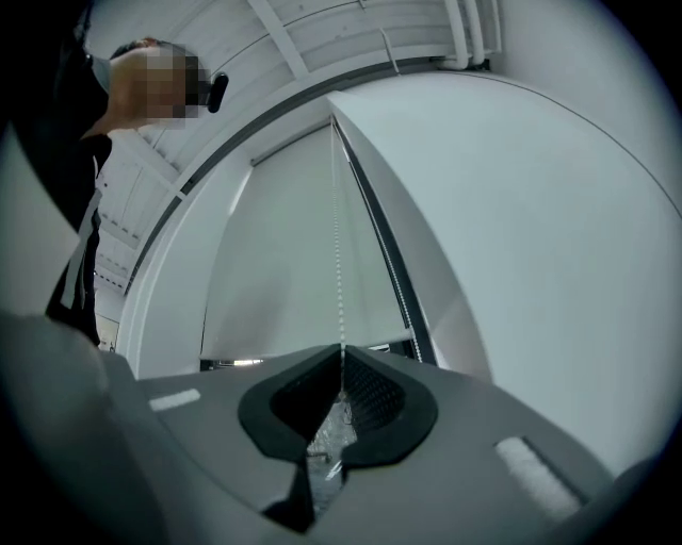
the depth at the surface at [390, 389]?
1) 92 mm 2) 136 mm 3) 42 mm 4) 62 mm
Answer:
4)
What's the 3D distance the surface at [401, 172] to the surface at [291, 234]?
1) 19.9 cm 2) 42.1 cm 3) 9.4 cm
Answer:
2)
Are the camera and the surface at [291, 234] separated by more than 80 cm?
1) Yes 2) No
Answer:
2)
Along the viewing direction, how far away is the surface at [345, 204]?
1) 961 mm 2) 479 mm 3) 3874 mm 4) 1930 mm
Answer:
2)
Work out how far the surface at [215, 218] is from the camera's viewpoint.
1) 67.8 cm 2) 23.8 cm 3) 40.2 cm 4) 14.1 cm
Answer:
1)
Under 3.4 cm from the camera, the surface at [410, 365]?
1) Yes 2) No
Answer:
2)
